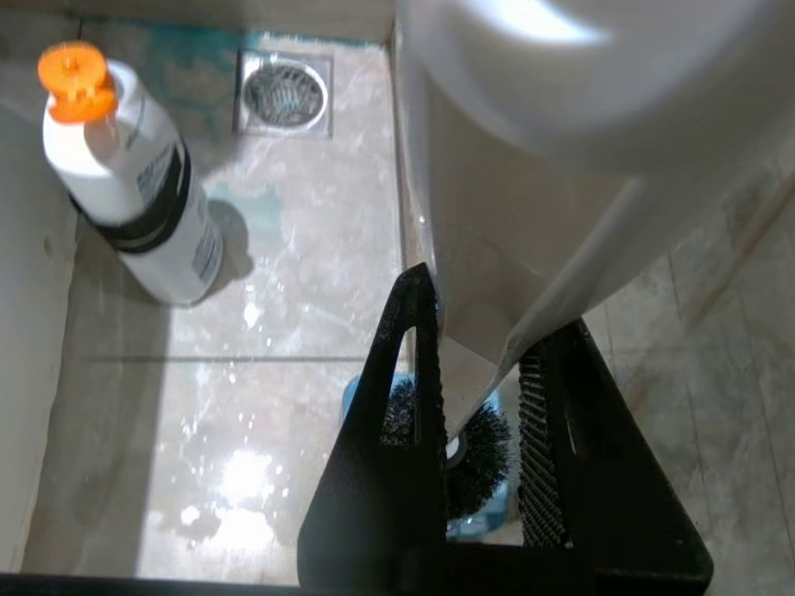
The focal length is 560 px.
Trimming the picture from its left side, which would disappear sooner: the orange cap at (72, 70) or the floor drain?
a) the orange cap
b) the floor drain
a) the orange cap

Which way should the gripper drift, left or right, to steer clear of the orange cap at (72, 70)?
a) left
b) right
b) right

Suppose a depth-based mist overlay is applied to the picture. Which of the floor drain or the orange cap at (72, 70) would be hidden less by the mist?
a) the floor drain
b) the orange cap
b) the orange cap

